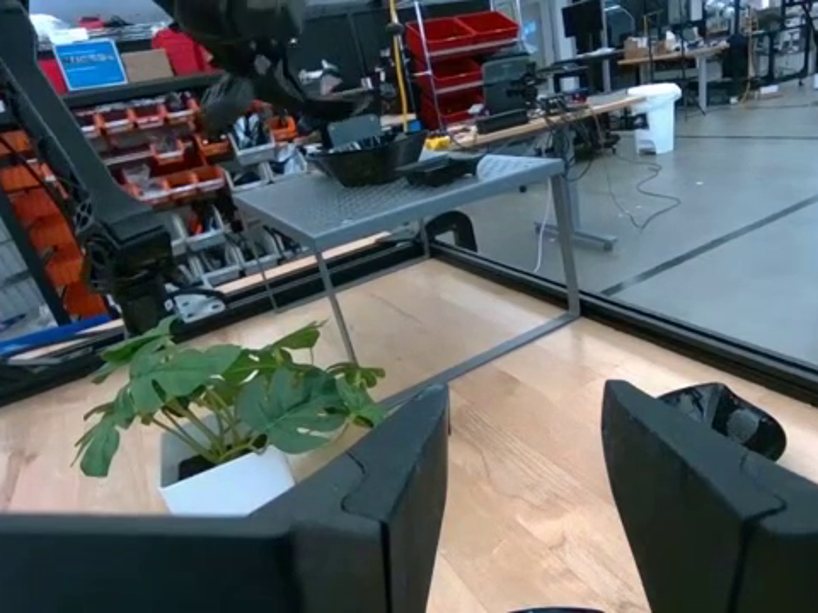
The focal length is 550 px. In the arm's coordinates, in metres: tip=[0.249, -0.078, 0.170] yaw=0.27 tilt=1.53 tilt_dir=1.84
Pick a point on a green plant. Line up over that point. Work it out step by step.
Green plant: at (282, 401)
Spot straight below the gripper: below the picture
Offset right in the picture ≈ -0.129 m
Offset up in the picture ≈ 0.164 m
Picture right, in the arm's axes = (cos(yaw), sin(yaw)) = (cos(0.27), sin(0.27)) = (0.964, 0.267)
Picture up, in the arm's axes = (-sin(yaw), cos(yaw)) = (-0.267, 0.964)
Move = offset right * picture right + offset up * picture up = -0.129 * (0.964, 0.267) + 0.164 * (-0.267, 0.964) = (-0.168, 0.124) m
Target = tip + move = (0.249, -0.078) + (-0.168, 0.124) = (0.081, 0.046) m
Distance to move = sqrt((-0.168)^2 + 0.124^2) = 0.209 m
Already lined up (within 0.02 m)? 0.209 >= 0.02, so no
